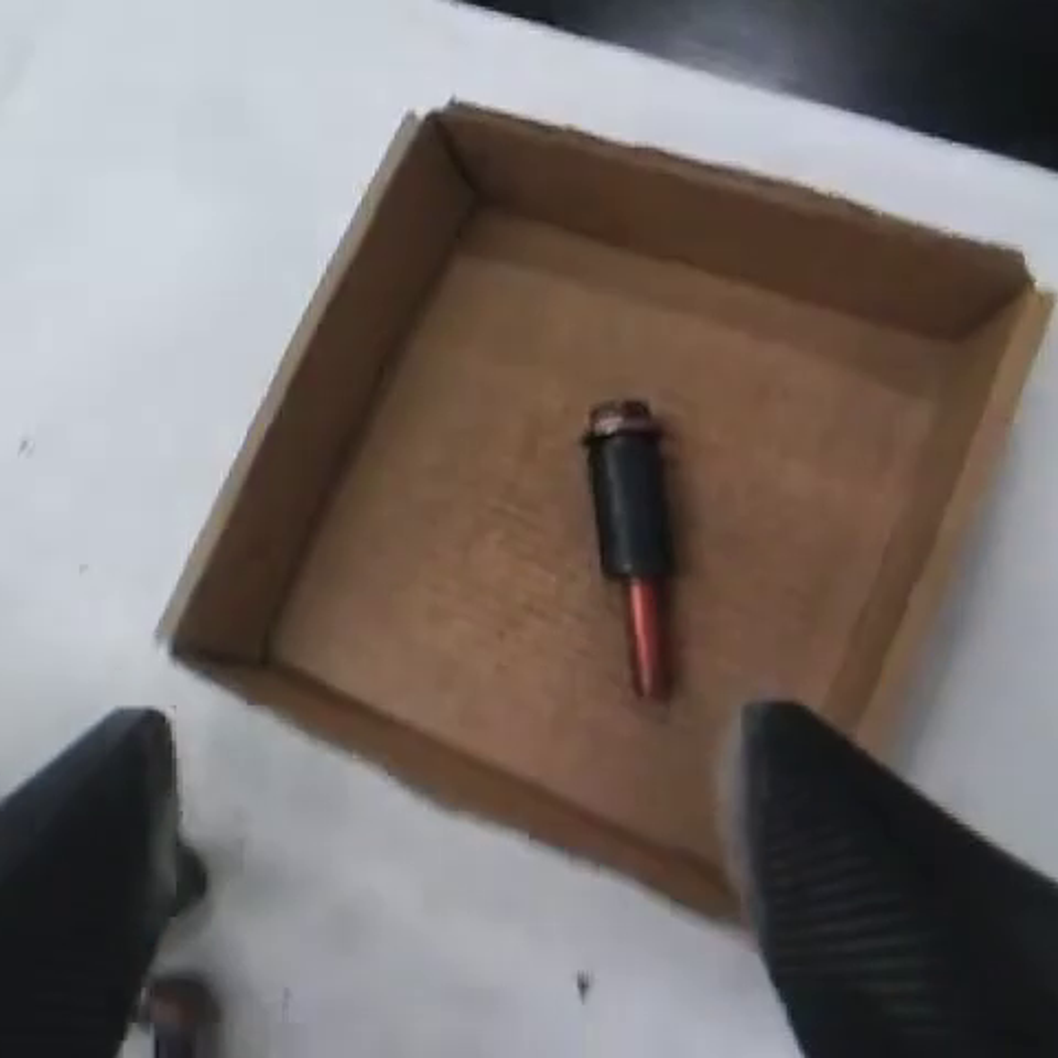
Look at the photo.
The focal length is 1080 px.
### how wide the cardboard box is in cm? A rough figure will do. Leave out the unit.
16

